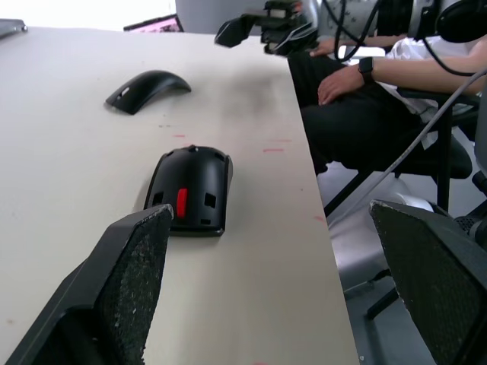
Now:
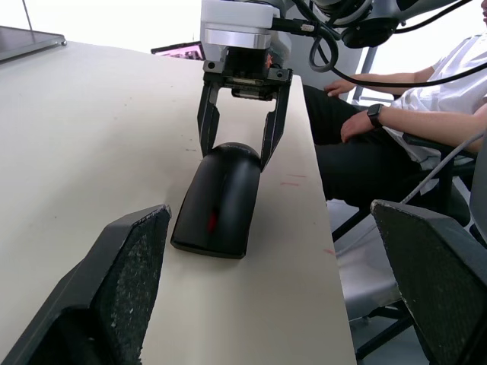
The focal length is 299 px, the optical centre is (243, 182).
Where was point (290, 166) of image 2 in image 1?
[273, 131]
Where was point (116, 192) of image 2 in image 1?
[82, 180]
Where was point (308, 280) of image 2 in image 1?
[295, 250]
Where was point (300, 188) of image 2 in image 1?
[284, 152]
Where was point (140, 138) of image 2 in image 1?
[109, 119]
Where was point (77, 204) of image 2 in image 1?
[41, 197]
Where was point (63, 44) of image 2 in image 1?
[23, 30]
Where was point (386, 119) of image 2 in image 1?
[379, 73]
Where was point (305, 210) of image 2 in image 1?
[290, 175]
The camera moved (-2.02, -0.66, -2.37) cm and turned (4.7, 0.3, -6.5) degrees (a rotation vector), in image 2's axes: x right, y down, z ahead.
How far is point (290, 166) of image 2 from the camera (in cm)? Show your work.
Same point in image 1: (273, 131)
Lens distortion: small
With the camera's turn undone = (273, 131) rotated by (-4.7, -0.3, 6.5) degrees = (275, 159)
Disparity in x = 275 - 290 = -15 px
Pixels from centre = 275 - 243 = 32 px
Depth = (focal length · move right - pixels from centre · move ahead) / disparity = (299 · (-2.02) - 32 · (-2.37)) / (-15) = (-603.98 - (-75.84)) / (-15) = -528.14 / (-15) = 35.2 cm
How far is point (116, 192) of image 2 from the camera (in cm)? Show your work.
Same point in image 1: (82, 180)
Lens distortion: small
With the camera's turn undone = (82, 180) rotated by (-4.7, -0.3, 6.5) degrees = (80, 186)
Disparity in x = 80 - 116 = -36 px
Pixels from centre = 80 - 243 = -163 px
Depth = (focal length · move right - pixels from centre · move ahead) / disparity = (299 · (-2.02) - (-163) · (-2.37)) / (-36) = (-603.98 - 386.31) / (-36) = -990.29 / (-36) = 27.5 cm
